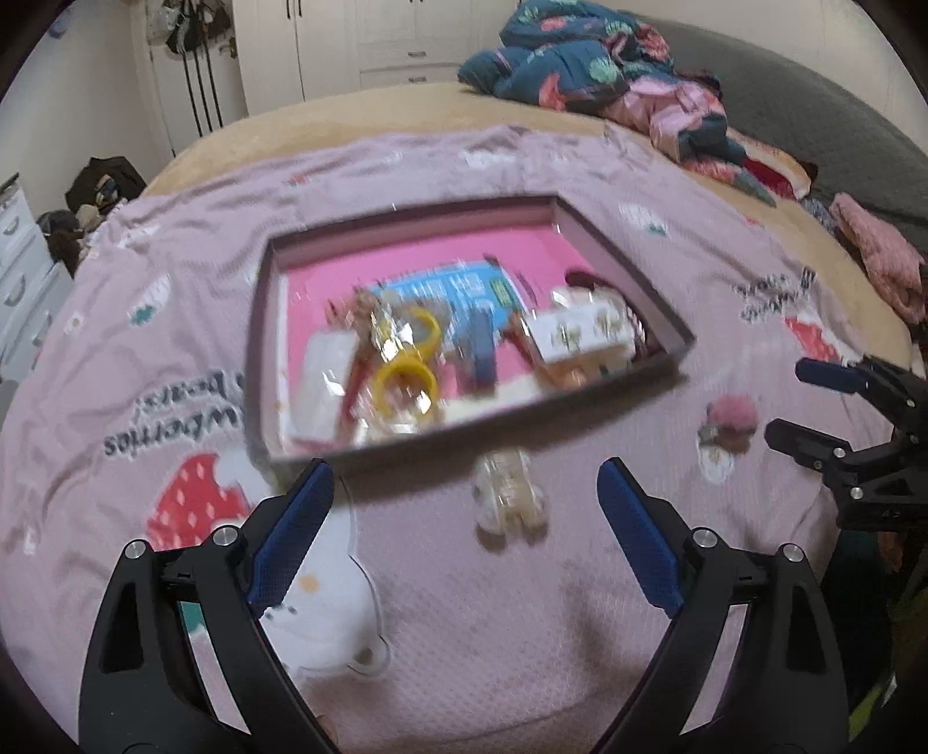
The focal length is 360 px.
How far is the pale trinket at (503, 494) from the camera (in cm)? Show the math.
Actual size ≈ 3.3 cm
Edge pixels: (474, 498), (541, 490)
Size in pixels = √((541 - 474)² + (498 - 490)²) = 67 px
Distance from the camera = focal length × actual size / size in pixels = 360 × 3.3 / 67 = 17.7 cm
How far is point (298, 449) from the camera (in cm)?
19.9
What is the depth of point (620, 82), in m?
0.721
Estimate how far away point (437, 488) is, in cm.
19.0
